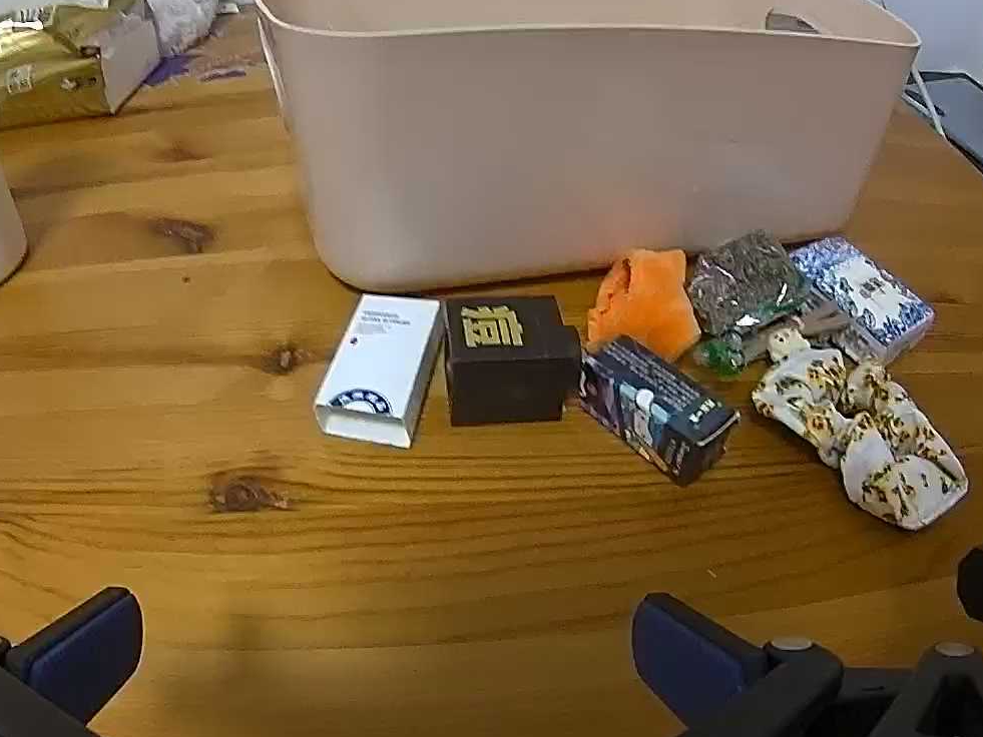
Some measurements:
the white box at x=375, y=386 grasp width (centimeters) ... 3.5
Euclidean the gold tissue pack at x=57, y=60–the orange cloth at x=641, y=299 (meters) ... 0.417
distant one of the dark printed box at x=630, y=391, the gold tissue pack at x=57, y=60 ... gold tissue pack
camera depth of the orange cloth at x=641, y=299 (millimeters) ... 258
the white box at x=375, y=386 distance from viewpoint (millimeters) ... 254
